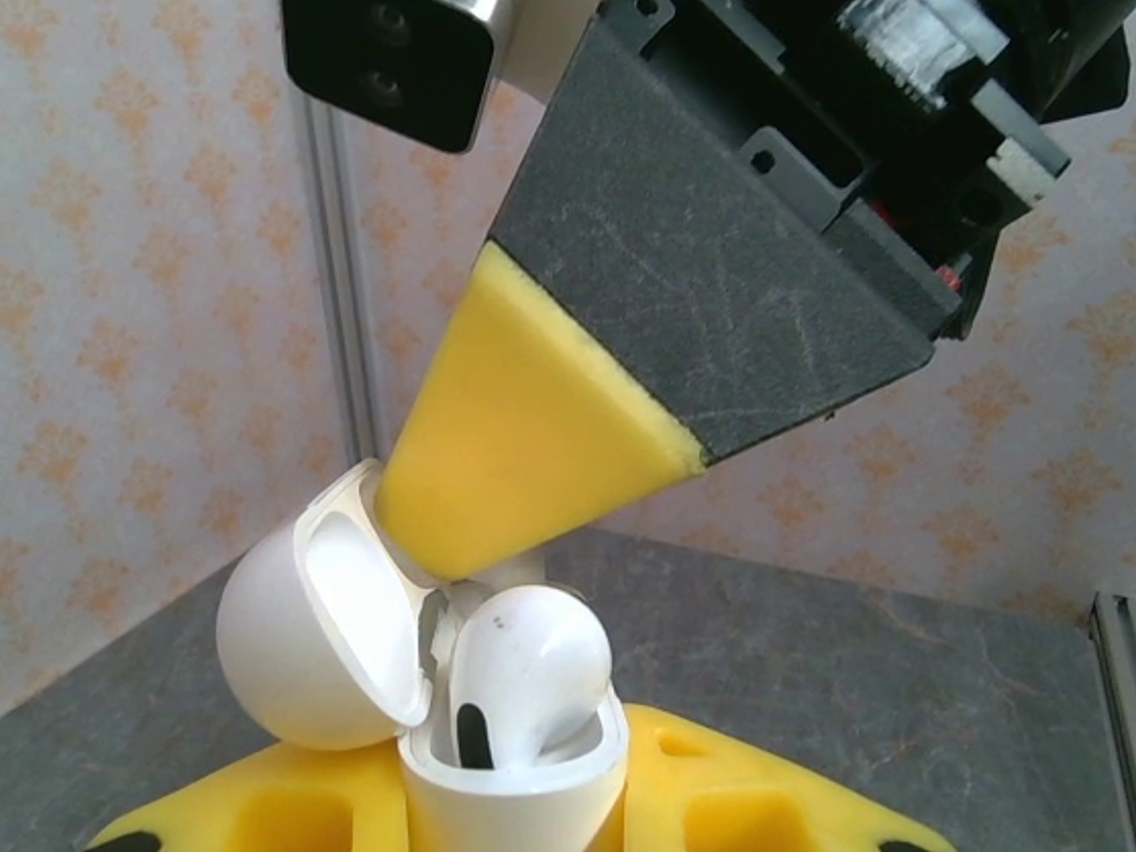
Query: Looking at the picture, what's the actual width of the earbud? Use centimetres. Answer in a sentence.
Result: Side to side, the width of the earbud is about 1.5 centimetres.
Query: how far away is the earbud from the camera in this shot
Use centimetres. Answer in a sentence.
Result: In camera coordinates, the earbud has a depth of 7.1 centimetres.
